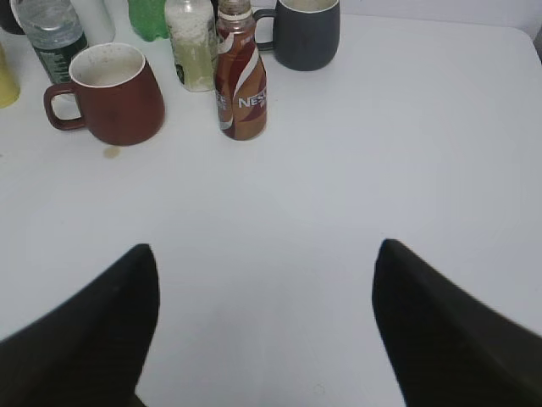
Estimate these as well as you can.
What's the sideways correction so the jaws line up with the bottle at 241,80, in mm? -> Left 21 millimetres.
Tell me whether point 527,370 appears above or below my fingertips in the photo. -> Below.
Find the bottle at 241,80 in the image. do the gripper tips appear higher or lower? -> Lower.
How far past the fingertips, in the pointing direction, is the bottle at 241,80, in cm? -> Roughly 32.2 centimetres.
